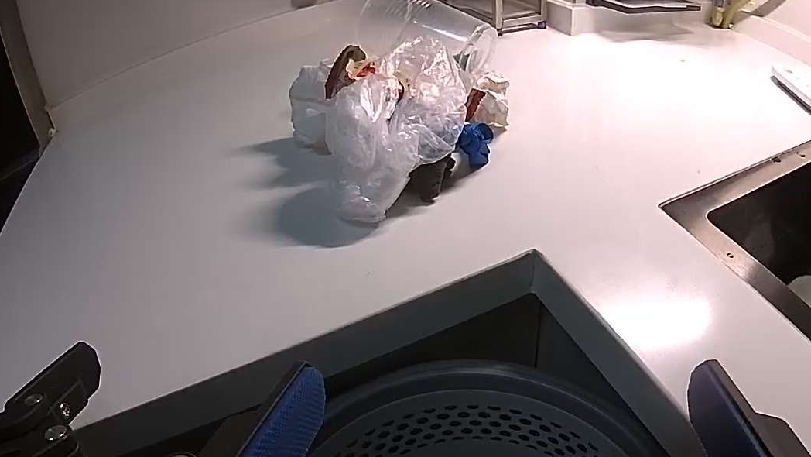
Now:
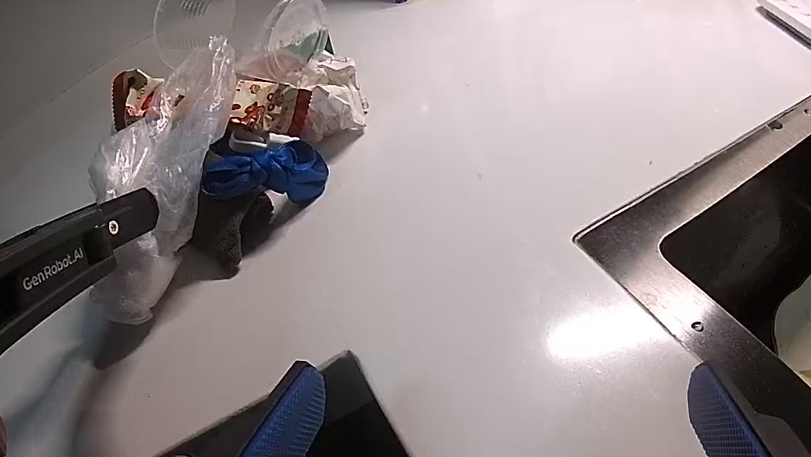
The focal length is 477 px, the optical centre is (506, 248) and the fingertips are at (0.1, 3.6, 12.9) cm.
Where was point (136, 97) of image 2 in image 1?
[354, 66]
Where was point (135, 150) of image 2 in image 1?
[377, 102]
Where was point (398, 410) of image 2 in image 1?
[577, 282]
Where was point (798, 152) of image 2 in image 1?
[790, 179]
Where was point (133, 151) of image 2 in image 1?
[376, 102]
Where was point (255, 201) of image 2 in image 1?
[448, 158]
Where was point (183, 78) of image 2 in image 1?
[399, 60]
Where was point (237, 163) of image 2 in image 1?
[459, 126]
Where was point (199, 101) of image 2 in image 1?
[420, 78]
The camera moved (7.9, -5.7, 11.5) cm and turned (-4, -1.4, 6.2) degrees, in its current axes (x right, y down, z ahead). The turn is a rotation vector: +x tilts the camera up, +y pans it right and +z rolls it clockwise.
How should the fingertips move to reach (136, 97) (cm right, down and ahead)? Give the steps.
Same point in image 1: (354, 66)
Lens distortion: too large to triangulate
Estimated depth ≈ 18.2 cm
Right of the camera ≈ -19.2 cm
Down from the camera ≈ -7.8 cm
From the fingertips = (right, down, depth) - fingertips = (-19.2, -7.8, 18.2) - (0.1, 3.6, 12.9) = (-19.3, -11.4, 5.3) cm
Between the fingers? no
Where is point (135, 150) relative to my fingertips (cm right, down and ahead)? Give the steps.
Same point in image 1: (377, 102)
Lens distortion: too large to triangulate
Estimated depth ≈ 15.8 cm
Right of the camera ≈ -16.3 cm
Down from the camera ≈ -4.3 cm
From the fingertips = (right, down, depth) - fingertips = (-16.3, -4.3, 15.8) - (0.1, 3.6, 12.9) = (-16.4, -7.9, 2.9) cm
Between the fingers? no
